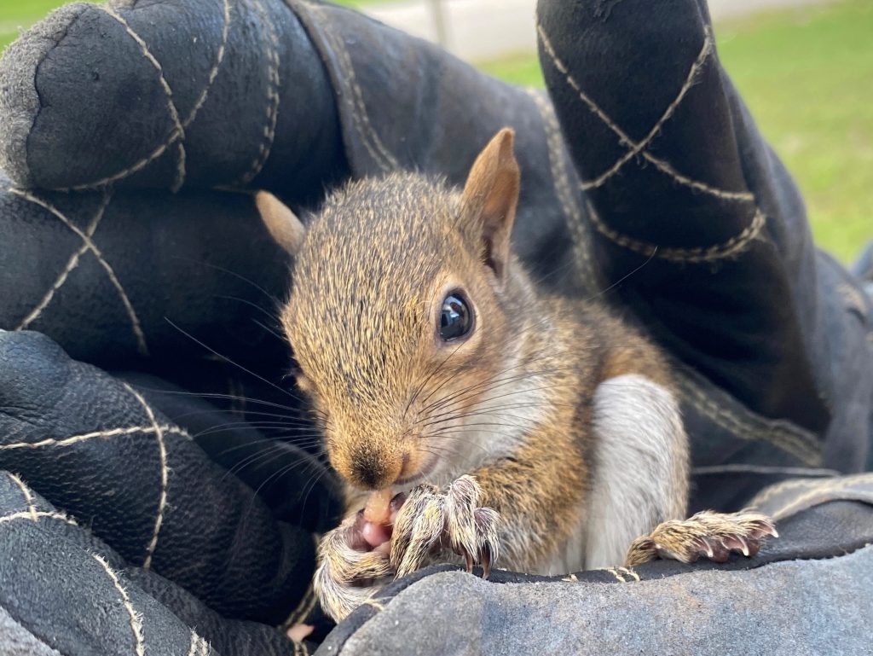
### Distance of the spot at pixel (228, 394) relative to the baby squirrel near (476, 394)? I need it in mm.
The distance is about 43 millimetres.

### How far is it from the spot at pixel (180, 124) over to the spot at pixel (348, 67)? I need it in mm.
That's roughly 32 millimetres.

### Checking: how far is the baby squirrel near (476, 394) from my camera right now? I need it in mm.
I'd estimate 162 millimetres.

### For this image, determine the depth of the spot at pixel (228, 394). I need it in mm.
The depth is 180 millimetres.

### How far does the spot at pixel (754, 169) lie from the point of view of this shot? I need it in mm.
179 millimetres from the camera.

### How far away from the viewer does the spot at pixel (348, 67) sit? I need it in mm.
Its depth is about 179 millimetres.

